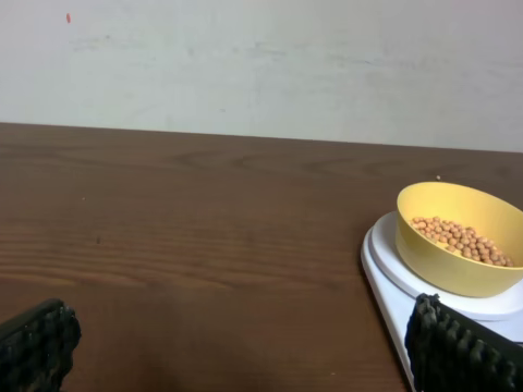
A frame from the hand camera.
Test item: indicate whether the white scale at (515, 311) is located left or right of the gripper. right
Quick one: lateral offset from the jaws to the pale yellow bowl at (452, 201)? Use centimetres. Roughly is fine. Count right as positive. 20
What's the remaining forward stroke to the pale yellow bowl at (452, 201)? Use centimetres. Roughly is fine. 24
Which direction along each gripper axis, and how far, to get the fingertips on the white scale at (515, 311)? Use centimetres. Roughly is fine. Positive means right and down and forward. [22, 14, 14]
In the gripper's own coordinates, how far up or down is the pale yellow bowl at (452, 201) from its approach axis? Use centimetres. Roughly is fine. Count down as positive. 9
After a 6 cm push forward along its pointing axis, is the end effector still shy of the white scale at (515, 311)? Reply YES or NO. YES
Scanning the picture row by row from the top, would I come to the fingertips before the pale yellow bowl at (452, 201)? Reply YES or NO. NO
